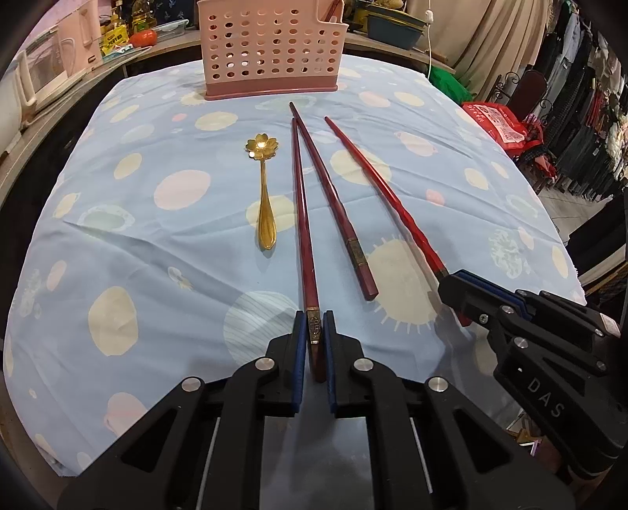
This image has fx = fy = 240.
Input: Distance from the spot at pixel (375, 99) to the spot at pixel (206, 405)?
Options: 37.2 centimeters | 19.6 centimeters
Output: 37.2 centimeters
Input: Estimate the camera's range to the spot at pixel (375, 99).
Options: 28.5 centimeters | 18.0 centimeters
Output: 28.5 centimeters
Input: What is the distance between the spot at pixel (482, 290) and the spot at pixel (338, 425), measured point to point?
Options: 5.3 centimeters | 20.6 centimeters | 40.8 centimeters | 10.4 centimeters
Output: 10.4 centimeters
